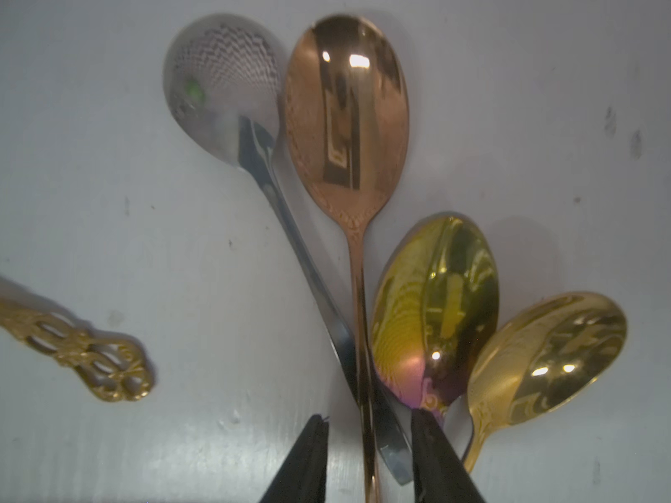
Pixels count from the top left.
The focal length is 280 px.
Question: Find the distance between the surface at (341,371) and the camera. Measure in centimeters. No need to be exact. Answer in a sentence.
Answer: From the viewpoint of this photo, the surface at (341,371) is 11 centimeters away.

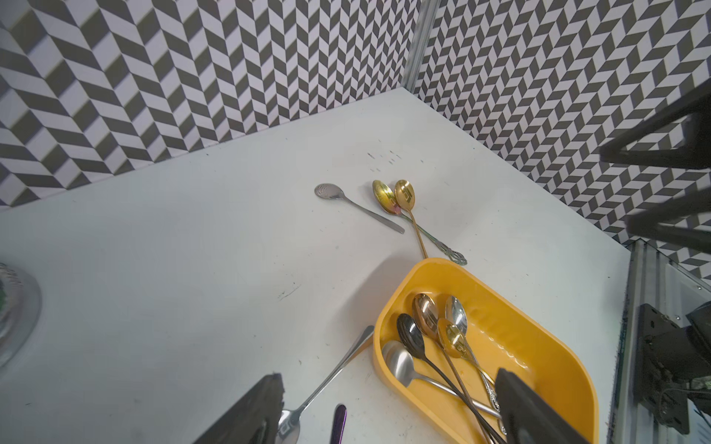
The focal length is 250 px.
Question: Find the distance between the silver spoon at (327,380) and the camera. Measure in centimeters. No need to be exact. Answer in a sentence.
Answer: From the viewpoint of this photo, the silver spoon at (327,380) is 28 centimeters away.

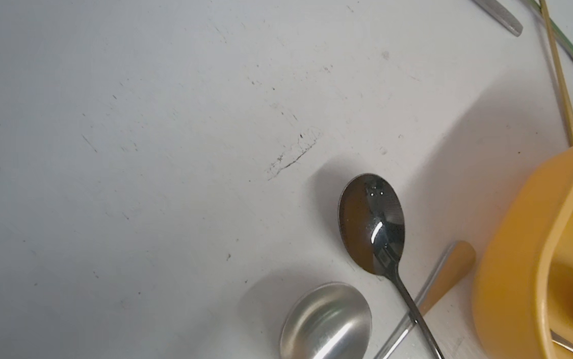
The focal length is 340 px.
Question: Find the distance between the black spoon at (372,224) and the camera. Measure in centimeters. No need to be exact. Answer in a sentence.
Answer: From the viewpoint of this photo, the black spoon at (372,224) is 18 centimeters away.

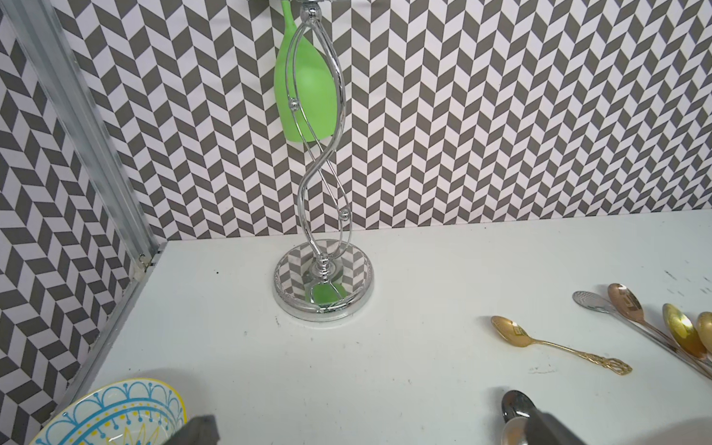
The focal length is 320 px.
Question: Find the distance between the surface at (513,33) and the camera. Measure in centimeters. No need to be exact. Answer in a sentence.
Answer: From the viewpoint of this photo, the surface at (513,33) is 46 centimeters away.

